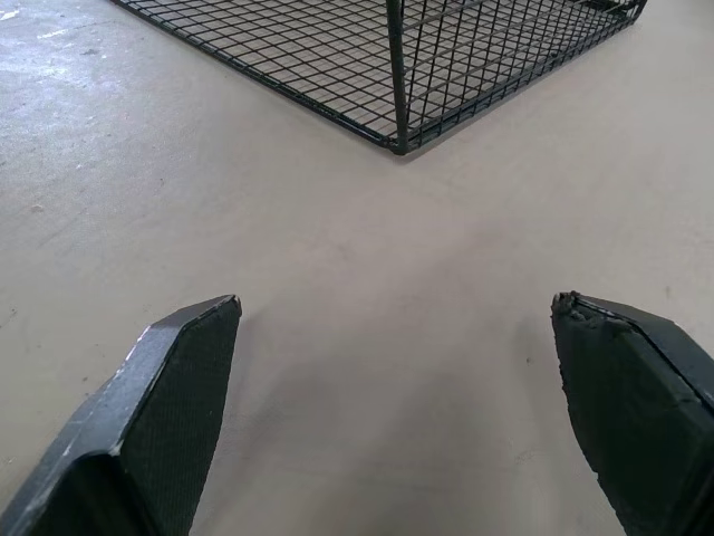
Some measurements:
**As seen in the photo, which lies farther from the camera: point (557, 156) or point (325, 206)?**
Point (557, 156)

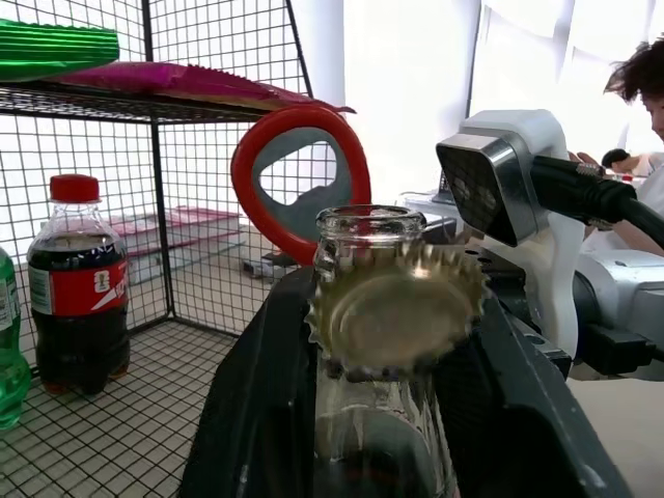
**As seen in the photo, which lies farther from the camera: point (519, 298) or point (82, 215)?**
Point (82, 215)

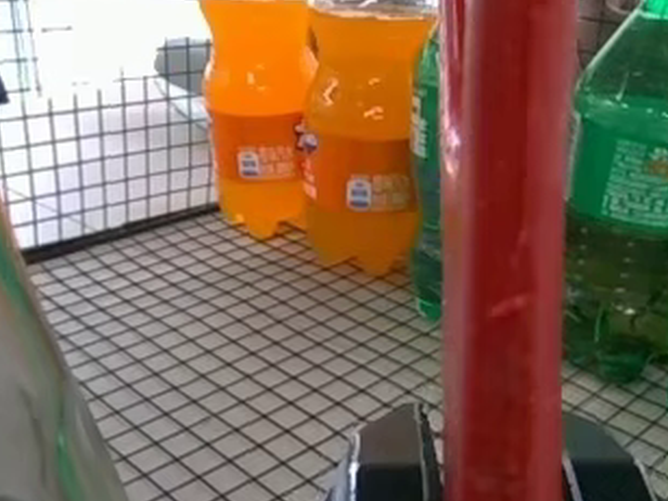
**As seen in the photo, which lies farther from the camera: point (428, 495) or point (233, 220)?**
Point (233, 220)

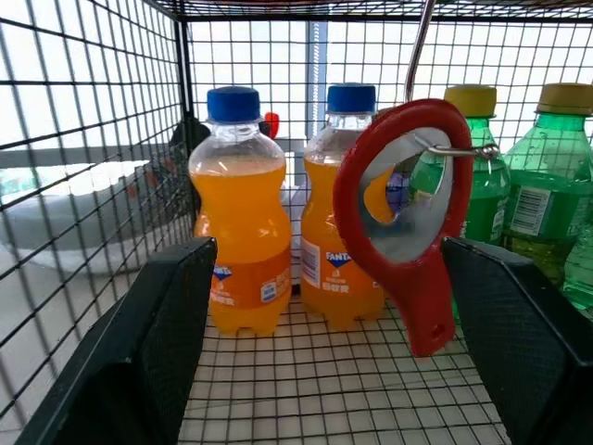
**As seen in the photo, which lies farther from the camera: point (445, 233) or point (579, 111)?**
Point (579, 111)

